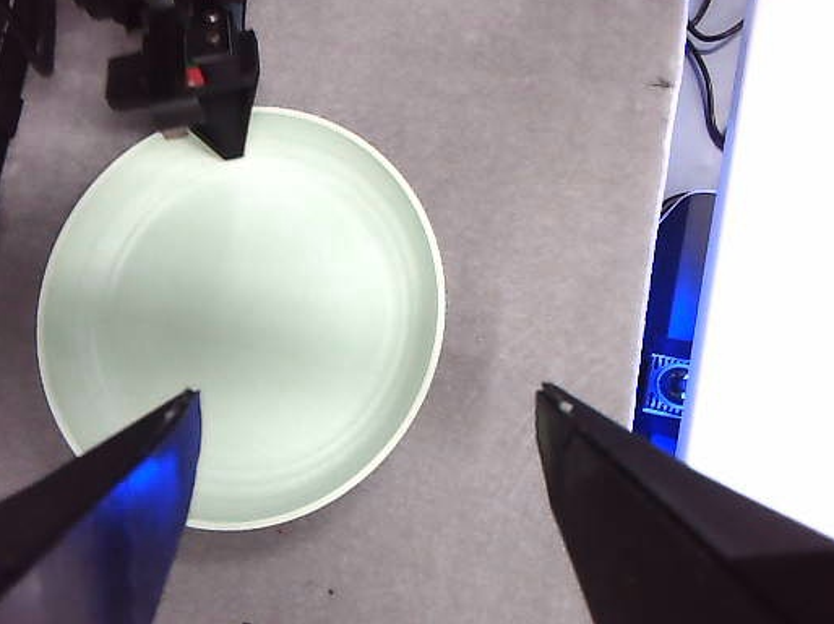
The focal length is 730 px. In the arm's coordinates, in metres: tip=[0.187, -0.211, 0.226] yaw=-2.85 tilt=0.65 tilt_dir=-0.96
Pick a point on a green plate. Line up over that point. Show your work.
Green plate: at (244, 313)
Spot straight below the gripper: (481, 438)
Error right in the picture ≈ -0.113 m
Error up in the picture ≈ 0.061 m
Picture right, in the arm's axes = (cos(yaw), sin(yaw)) = (cos(-2.85), sin(-2.85)) = (-0.958, -0.287)
Picture up, in the arm's axes = (-sin(yaw), cos(yaw)) = (0.287, -0.958)
Move = error right × picture right + error up × picture up = -0.113 × (-0.958, -0.287) + 0.061 × (0.287, -0.958) = (0.126, -0.026) m
Goal = tip + move = (0.187, -0.211) + (0.126, -0.026) = (0.313, -0.237) m
Distance to move = √(0.126² + (-0.026)²) = 0.129 m
Lined up before moving (within 0.02 m)? 0.129 ≥ 0.02, so no
